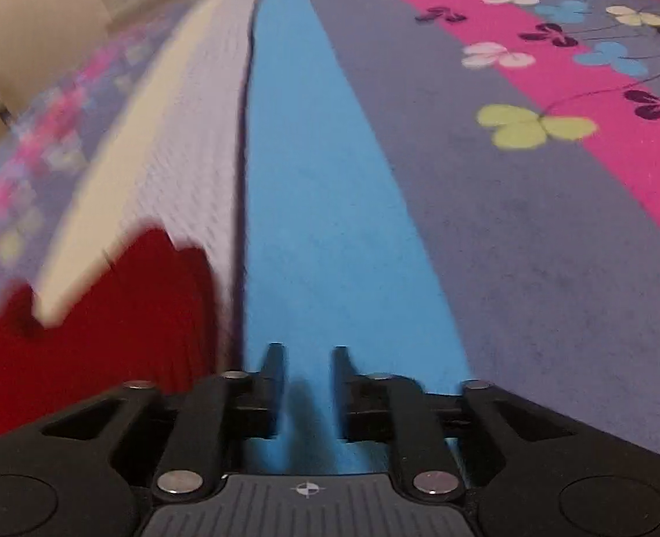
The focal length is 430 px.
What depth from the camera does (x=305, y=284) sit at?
0.216 m

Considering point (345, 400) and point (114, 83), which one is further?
point (114, 83)

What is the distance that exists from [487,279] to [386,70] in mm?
243

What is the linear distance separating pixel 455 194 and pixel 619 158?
10.5 cm

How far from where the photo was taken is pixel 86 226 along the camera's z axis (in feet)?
1.124

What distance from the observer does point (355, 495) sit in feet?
0.186

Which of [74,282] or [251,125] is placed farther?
[251,125]

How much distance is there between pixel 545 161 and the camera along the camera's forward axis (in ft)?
0.727

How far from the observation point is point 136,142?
0.427 m

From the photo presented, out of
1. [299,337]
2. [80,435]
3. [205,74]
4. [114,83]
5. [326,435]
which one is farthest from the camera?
[114,83]

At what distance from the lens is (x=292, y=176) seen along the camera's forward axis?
282 mm

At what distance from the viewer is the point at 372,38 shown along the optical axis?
16.35 inches

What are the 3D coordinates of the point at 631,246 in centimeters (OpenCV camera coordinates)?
(14.2, -0.9, 16.9)

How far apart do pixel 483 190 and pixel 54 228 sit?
1.254 ft

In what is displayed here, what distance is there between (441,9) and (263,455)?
19.16 inches

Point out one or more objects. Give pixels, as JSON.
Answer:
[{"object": "garment", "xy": [70, 351]}]

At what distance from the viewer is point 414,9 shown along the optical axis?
44.7 cm

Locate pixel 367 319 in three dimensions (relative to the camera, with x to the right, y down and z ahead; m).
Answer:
(0.016, 0.023, 0.191)
